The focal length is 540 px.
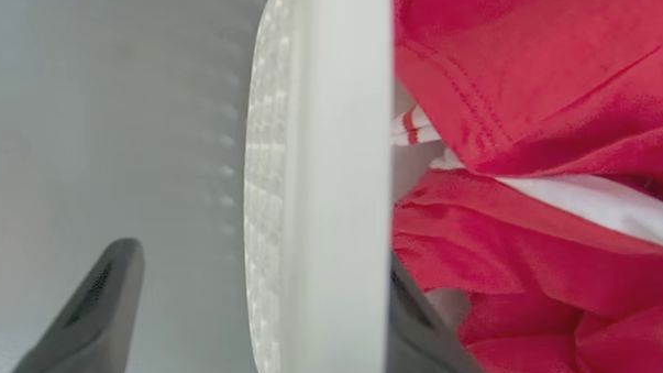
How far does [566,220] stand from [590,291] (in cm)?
3.2

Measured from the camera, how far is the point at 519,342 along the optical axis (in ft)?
0.648

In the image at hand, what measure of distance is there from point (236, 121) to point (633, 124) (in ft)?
0.421

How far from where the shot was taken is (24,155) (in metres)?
0.186

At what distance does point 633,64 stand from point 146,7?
0.156 metres

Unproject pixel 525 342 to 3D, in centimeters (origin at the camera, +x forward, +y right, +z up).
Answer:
(19.7, 6.6, -5.4)

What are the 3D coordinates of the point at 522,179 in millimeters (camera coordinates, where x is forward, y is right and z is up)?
(168, 54, 2)

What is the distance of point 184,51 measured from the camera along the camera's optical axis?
200 millimetres

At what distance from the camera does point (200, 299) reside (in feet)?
0.690

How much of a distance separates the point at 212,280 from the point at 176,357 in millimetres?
34

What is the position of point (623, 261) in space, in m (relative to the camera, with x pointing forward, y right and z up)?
(0.174, 0.086, -0.023)

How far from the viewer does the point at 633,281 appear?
0.176 m

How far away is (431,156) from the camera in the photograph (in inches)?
7.57

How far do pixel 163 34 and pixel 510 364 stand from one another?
0.171 m

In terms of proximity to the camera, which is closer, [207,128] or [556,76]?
[556,76]

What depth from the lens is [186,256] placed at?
208 mm

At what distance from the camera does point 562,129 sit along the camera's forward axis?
168 mm

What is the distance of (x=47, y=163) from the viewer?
188mm
